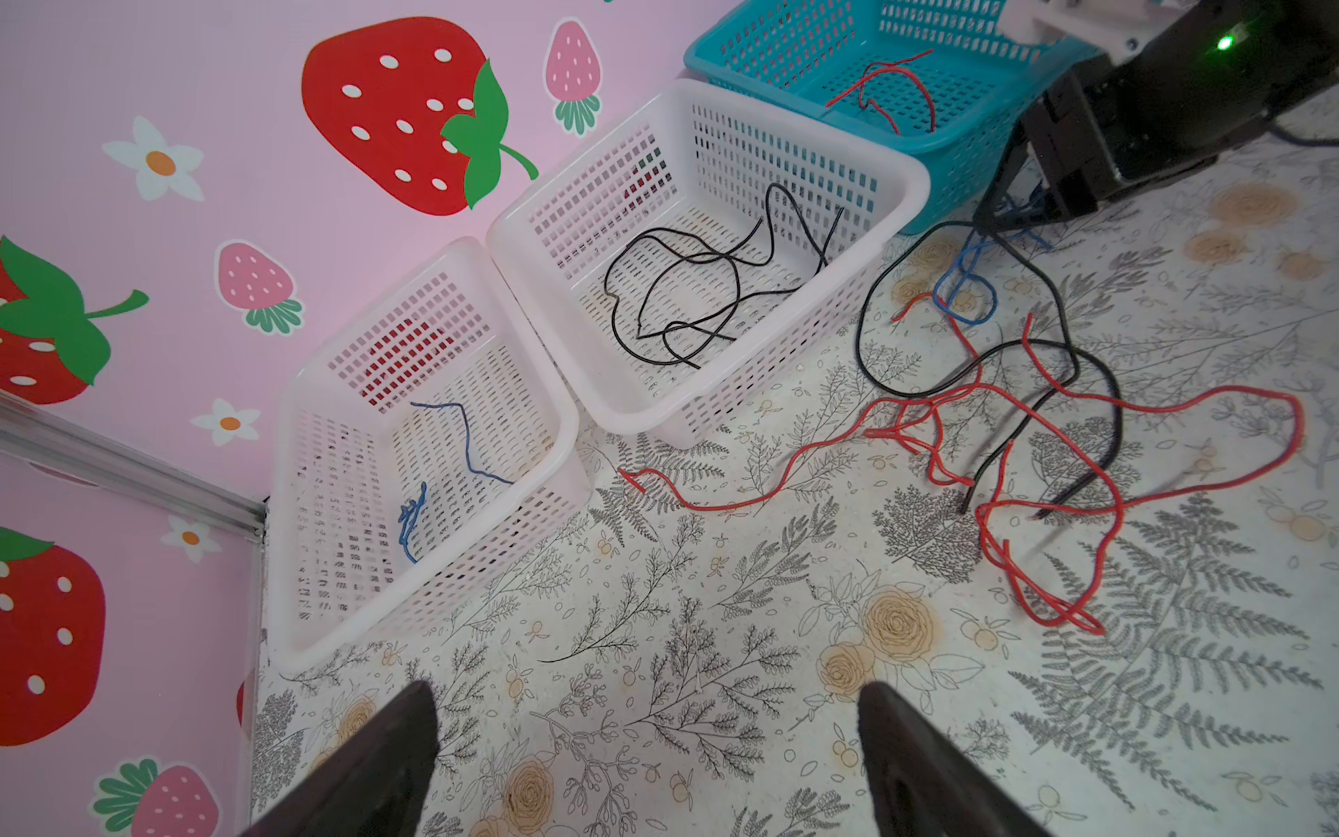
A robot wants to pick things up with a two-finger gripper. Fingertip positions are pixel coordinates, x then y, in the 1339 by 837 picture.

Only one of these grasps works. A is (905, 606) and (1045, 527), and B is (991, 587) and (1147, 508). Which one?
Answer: B

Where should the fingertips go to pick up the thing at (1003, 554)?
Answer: [[971, 456], [1112, 586]]

